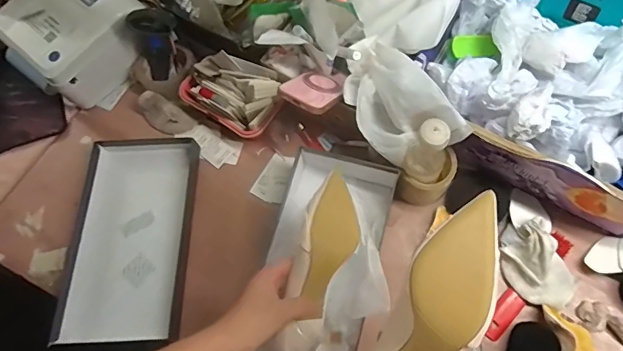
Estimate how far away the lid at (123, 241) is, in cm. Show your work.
Edge pixels: (136, 139), (113, 342)
True size ≈ 30.9 cm
Size in pixels = sqrt((136 - 113)^2 + (342 - 139)^2) = 204 px
Focal length ≈ 450 px
Distance from the camera = focal length * true size / size in pixels = 450 * 30.9 / 204 = 68.2 cm
